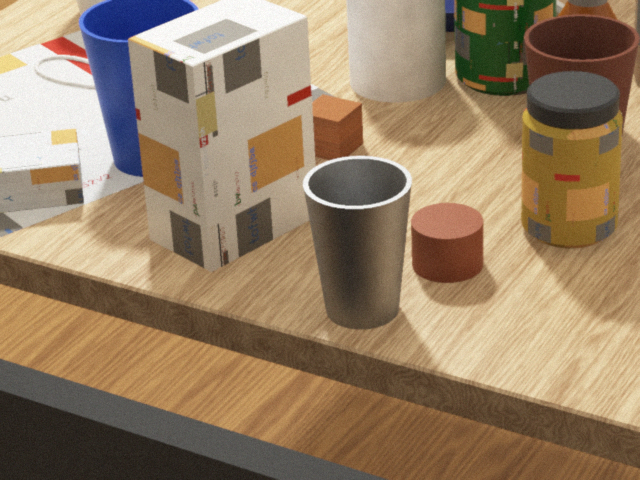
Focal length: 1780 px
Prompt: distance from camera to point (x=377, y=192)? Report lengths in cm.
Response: 113.6 cm

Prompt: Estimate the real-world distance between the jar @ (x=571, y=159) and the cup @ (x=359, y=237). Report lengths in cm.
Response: 16.7 cm

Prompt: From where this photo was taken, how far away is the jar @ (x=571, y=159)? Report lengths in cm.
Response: 116.3 cm

